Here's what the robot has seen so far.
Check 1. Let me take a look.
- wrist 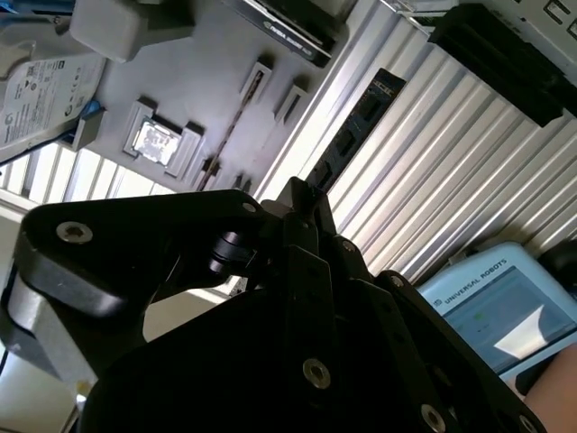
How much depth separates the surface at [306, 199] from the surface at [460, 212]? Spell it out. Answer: Twenty-five centimetres.
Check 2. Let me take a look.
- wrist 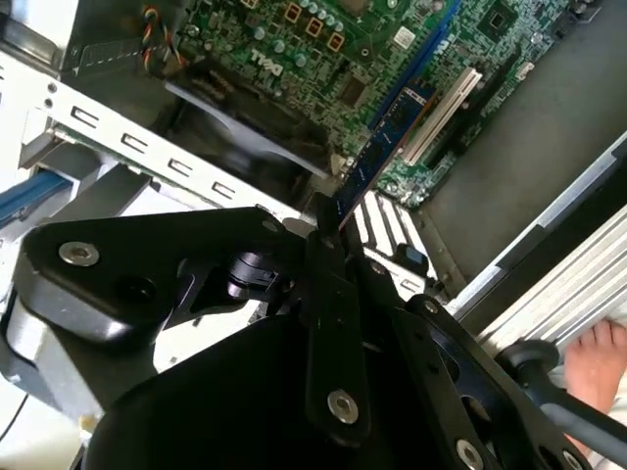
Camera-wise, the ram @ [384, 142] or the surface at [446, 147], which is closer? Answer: The ram @ [384, 142].
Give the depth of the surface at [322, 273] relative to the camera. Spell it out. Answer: Ten centimetres.
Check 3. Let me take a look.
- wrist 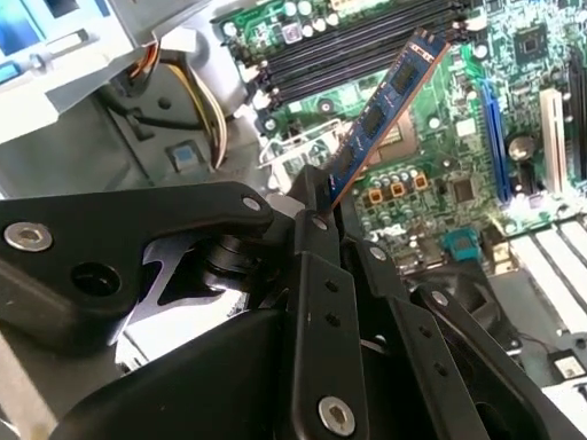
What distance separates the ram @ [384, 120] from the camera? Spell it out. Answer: Thirteen centimetres.
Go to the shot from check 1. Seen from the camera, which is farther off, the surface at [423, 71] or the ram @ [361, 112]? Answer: The surface at [423, 71].
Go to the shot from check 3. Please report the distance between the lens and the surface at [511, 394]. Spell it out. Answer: Nine centimetres.
